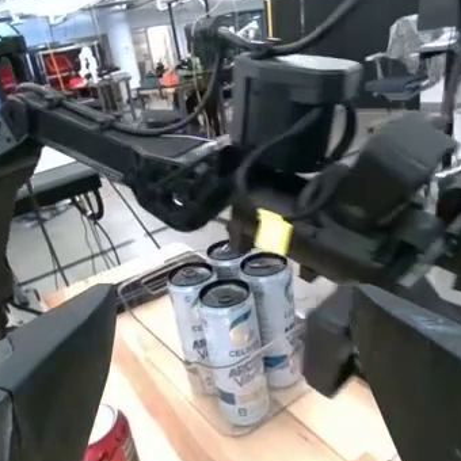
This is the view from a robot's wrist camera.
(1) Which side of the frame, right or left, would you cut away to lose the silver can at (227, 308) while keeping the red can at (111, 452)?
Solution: Right
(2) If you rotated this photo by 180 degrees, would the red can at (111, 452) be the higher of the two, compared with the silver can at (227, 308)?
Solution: Yes
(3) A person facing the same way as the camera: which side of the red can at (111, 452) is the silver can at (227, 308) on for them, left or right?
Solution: Right
